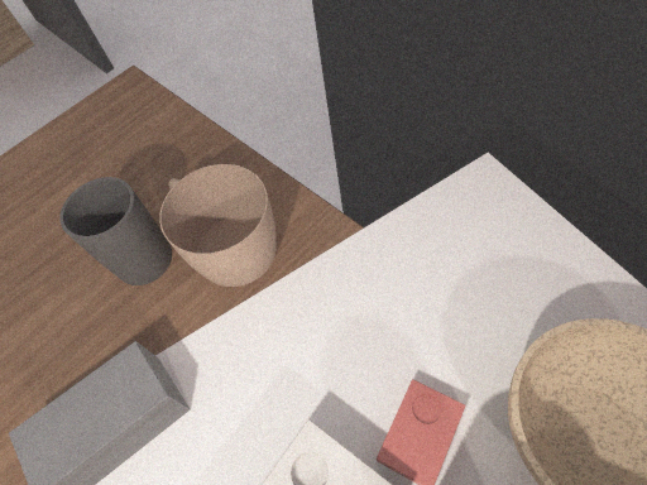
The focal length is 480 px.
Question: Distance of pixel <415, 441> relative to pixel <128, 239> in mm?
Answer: 288

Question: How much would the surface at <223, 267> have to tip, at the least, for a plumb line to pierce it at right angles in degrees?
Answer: 87

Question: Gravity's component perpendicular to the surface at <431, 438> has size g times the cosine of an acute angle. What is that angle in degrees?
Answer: 0

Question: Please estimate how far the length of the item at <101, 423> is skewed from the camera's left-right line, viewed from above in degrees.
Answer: 39

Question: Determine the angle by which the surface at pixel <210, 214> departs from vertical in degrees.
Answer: 9

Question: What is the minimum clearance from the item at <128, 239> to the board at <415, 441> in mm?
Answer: 261

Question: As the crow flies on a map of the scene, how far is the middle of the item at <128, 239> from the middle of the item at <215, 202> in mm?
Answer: 98

